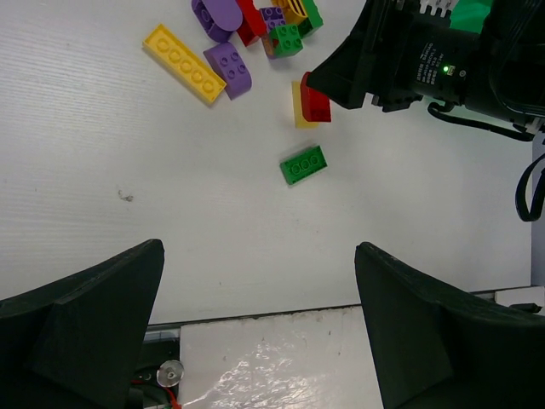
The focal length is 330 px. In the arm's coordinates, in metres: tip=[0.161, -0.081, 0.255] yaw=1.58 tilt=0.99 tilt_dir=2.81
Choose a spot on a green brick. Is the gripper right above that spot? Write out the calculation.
Green brick: at (303, 165)
Spot straight below the gripper: (162, 228)
Offset right in the image ≈ 0.178 m
Offset up in the image ≈ 0.081 m
Image right, in the arm's axes = (cos(yaw), sin(yaw)) = (cos(1.58), sin(1.58)) = (-0.009, 1.000)
Image up, in the arm's axes = (-sin(yaw), cos(yaw)) = (-1.000, -0.009)
Move = offset right * image right + offset up * image up = 0.178 * (-0.009, 1.000) + 0.081 * (-1.000, -0.009) = (-0.083, 0.177) m
Goal = tip + move = (0.161, -0.081) + (-0.083, 0.177) = (0.078, 0.096) m
Length of the move = sqrt((-0.083)^2 + 0.177^2) = 0.195 m
Lined up (within 0.02 m)? 0.195 >= 0.02, so no
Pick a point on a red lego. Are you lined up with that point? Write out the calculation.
Red lego: at (317, 106)
Spot straight below the gripper: (162, 228)
Offset right in the image ≈ 0.177 m
Offset up in the image ≈ 0.151 m
Image right, in the arm's axes = (cos(yaw), sin(yaw)) = (cos(1.58), sin(1.58)) = (-0.009, 1.000)
Image up, in the arm's axes = (-sin(yaw), cos(yaw)) = (-1.000, -0.009)
Move = offset right * image right + offset up * image up = 0.177 * (-0.009, 1.000) + 0.151 * (-1.000, -0.009) = (-0.153, 0.176) m
Goal = tip + move = (0.161, -0.081) + (-0.153, 0.176) = (0.008, 0.095) m
Length of the move = sqrt((-0.153)^2 + 0.176^2) = 0.233 m
Lined up (within 0.02 m)? 0.233 >= 0.02, so no
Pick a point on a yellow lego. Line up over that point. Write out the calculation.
Yellow lego: at (165, 47)
Spot straight below the gripper: (162, 228)
Offset right in the image ≈ -0.002 m
Offset up in the image ≈ 0.198 m
Image right, in the arm's axes = (cos(yaw), sin(yaw)) = (cos(1.58), sin(1.58)) = (-0.009, 1.000)
Image up, in the arm's axes = (-sin(yaw), cos(yaw)) = (-1.000, -0.009)
Move = offset right * image right + offset up * image up = -0.002 * (-0.009, 1.000) + 0.198 * (-1.000, -0.009) = (-0.198, -0.004) m
Goal = tip + move = (0.161, -0.081) + (-0.198, -0.004) = (-0.037, -0.085) m
Length of the move = sqrt((-0.198)^2 + (-0.004)^2) = 0.198 m
Lined up before moving (within 0.02 m)? 0.198 >= 0.02, so no
